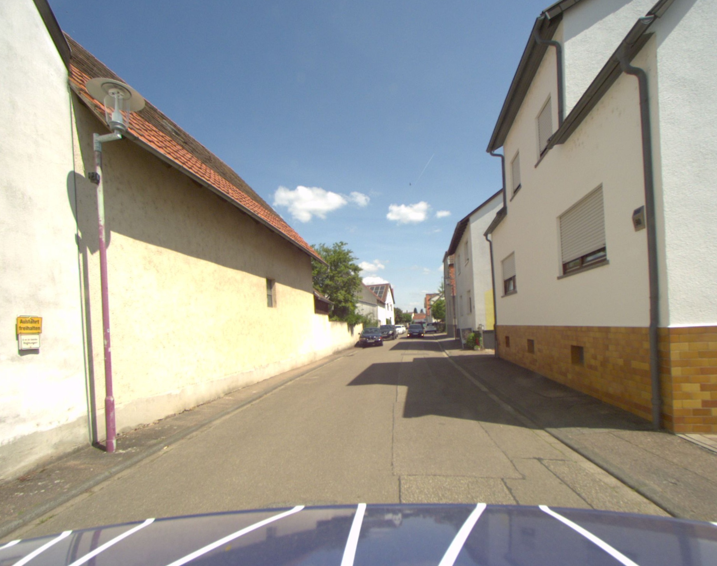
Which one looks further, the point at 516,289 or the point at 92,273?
the point at 516,289

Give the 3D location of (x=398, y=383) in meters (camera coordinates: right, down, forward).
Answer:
(1.08, 2.74, 9.25)

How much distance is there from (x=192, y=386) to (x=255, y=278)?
424 cm

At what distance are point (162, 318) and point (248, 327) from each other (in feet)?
11.1

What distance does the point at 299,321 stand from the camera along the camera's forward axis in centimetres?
1423

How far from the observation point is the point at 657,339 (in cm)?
433

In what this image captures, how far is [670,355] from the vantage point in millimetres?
4181

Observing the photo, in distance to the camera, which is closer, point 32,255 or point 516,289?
point 32,255

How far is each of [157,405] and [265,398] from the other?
120 inches

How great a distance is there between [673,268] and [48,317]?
7.78 metres

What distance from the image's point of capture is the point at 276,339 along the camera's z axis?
11.8 metres

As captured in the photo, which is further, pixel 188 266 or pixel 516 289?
pixel 516 289

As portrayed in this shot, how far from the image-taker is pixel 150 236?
670cm

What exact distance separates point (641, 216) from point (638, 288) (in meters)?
0.96

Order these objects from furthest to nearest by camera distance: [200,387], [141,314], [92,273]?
[200,387], [141,314], [92,273]

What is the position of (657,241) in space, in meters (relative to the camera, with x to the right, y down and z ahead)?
(3.70, -0.49, 4.44)

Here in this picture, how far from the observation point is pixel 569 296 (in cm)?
712

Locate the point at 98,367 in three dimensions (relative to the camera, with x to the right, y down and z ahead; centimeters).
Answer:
(-349, 115, 467)

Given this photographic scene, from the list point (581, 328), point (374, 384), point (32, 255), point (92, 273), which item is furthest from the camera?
point (374, 384)

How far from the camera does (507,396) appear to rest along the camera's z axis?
7.35m

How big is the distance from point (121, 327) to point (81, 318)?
710 millimetres

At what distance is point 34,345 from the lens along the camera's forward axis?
4.32m

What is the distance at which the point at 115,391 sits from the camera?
213 inches
